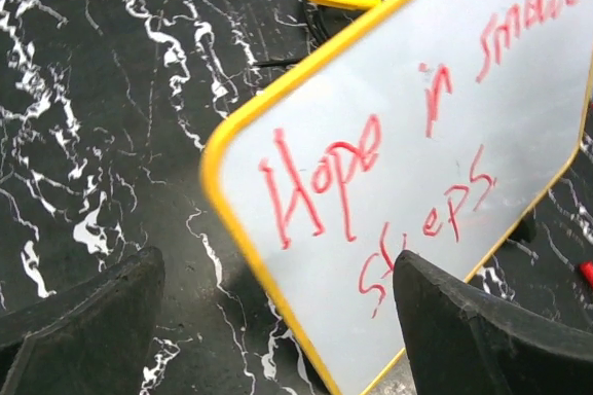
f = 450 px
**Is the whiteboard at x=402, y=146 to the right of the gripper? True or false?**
true

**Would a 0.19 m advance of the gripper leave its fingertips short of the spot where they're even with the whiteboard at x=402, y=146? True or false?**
false

